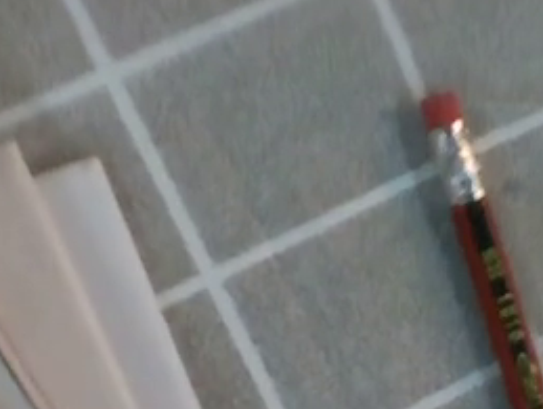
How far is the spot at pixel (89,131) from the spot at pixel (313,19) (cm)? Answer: 4 cm
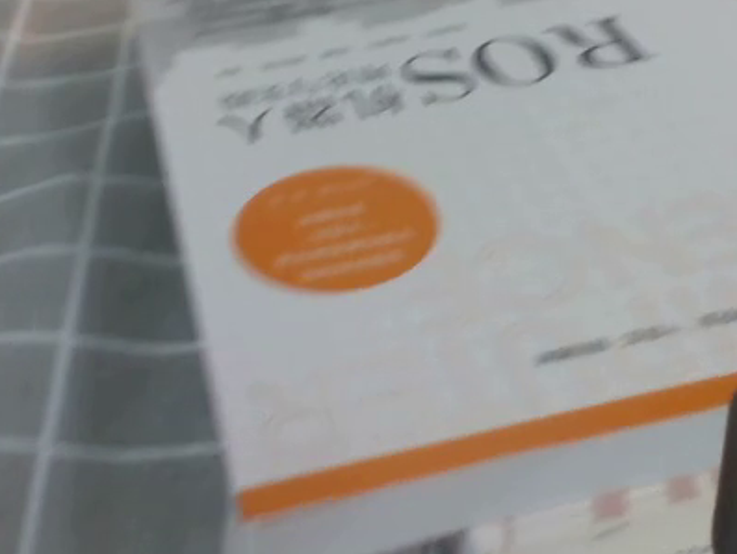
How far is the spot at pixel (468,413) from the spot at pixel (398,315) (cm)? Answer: 3 cm
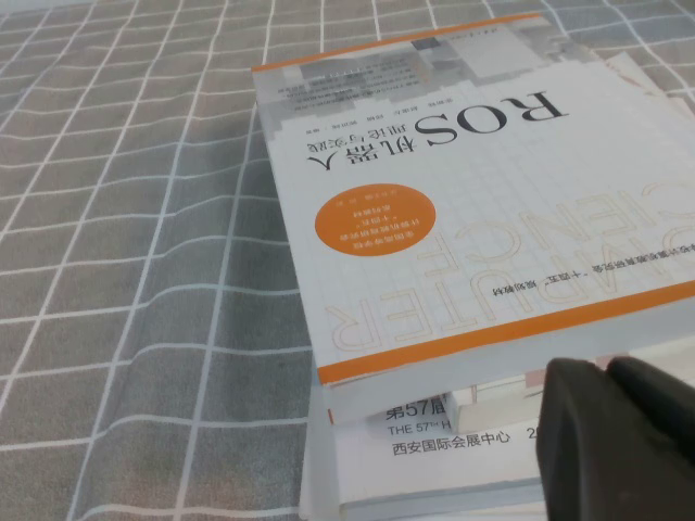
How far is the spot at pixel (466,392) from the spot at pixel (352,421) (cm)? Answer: 5 cm
